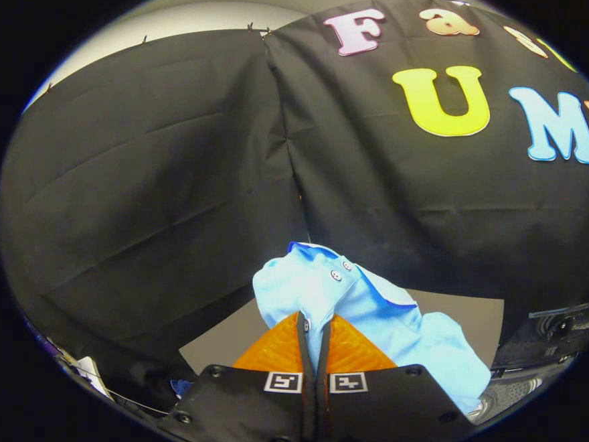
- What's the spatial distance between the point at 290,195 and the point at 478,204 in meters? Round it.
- About 0.71 m apart.
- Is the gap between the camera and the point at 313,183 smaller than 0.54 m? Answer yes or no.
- No.
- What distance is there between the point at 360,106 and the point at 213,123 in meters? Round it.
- Around 0.52 m.
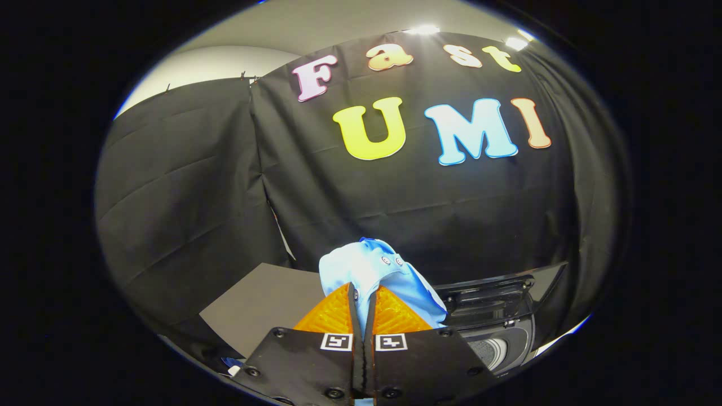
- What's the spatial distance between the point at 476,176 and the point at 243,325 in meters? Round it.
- About 0.92 m apart.
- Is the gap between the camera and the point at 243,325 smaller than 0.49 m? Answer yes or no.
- Yes.
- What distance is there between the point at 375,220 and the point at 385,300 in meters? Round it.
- Around 0.76 m.
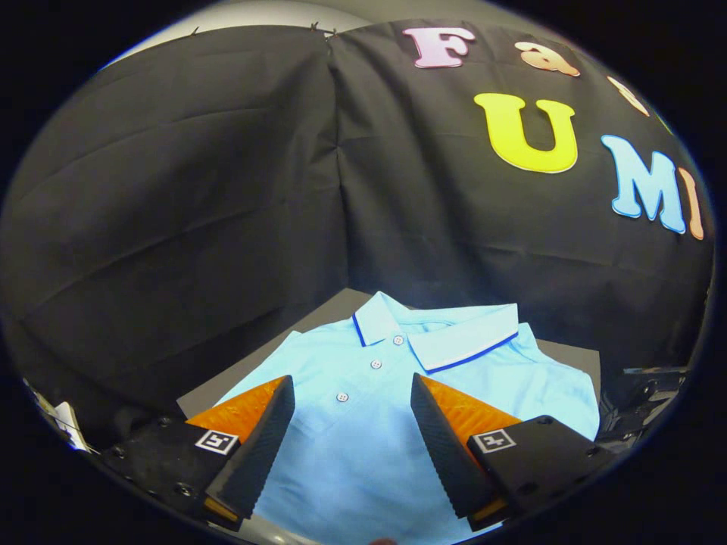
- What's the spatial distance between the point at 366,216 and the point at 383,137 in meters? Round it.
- About 0.32 m apart.
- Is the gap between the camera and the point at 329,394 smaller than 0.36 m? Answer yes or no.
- Yes.
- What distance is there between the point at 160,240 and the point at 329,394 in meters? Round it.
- Around 0.55 m.
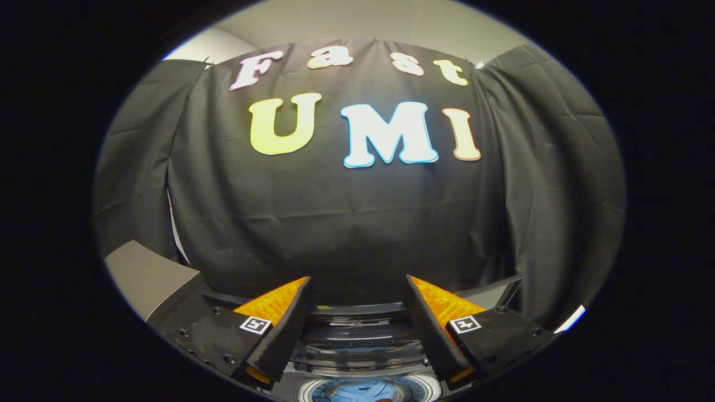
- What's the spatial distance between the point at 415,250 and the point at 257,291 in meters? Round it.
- About 0.76 m apart.
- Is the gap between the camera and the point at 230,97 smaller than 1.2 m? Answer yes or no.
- Yes.
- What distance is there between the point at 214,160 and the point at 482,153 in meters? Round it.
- Around 1.20 m.
